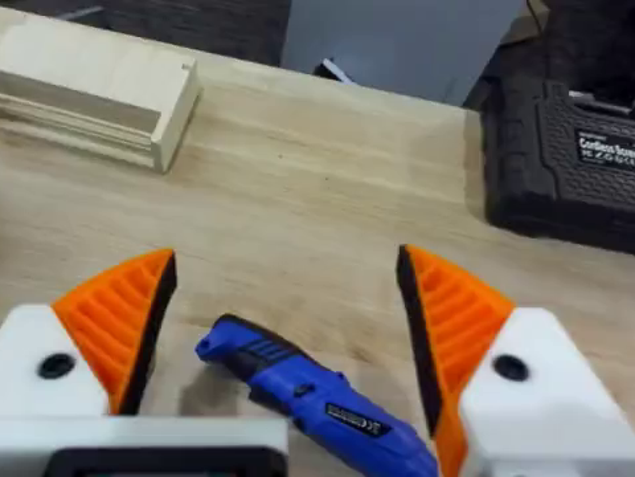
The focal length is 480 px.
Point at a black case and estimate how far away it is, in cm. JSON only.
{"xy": [603, 199], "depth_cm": 44.7}
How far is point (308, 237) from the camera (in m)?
0.47
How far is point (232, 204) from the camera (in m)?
0.47
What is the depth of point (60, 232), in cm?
44.4
